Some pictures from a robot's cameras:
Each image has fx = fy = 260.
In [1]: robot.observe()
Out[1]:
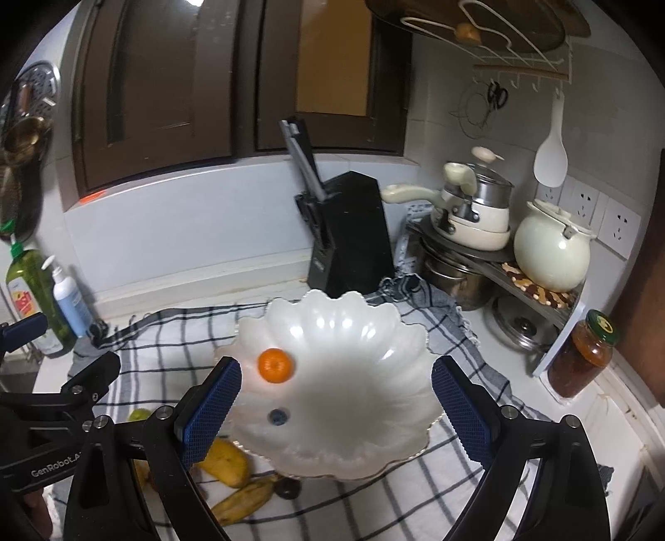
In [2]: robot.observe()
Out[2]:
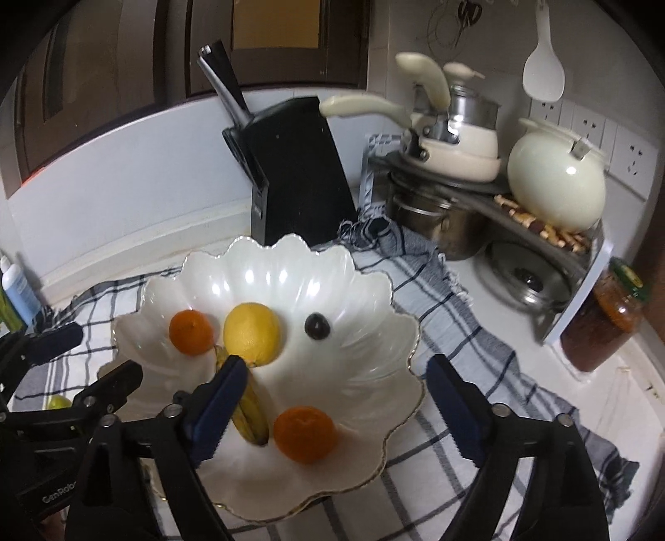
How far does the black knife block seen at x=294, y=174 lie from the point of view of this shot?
Around 0.311 meters.
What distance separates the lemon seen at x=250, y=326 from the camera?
Close to 0.211 meters.
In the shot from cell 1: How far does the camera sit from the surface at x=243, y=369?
It's roughly 0.317 meters from the lens.
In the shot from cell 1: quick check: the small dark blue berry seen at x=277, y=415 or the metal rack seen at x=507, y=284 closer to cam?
It looks like the small dark blue berry is nearer.
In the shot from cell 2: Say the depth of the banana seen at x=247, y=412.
About 0.174 meters from the camera.
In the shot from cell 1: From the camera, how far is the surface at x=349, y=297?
It's roughly 0.404 meters from the lens.
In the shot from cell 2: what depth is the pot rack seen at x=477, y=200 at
0.284 meters.
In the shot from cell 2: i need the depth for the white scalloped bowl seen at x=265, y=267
Its depth is about 0.296 meters.
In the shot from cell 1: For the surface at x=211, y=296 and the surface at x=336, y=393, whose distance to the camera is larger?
The surface at x=211, y=296 is further away.
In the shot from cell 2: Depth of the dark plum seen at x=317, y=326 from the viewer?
0.260 meters from the camera.
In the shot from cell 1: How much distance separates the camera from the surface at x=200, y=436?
Roughly 0.067 meters.
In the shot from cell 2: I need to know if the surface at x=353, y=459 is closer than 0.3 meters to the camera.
Yes.
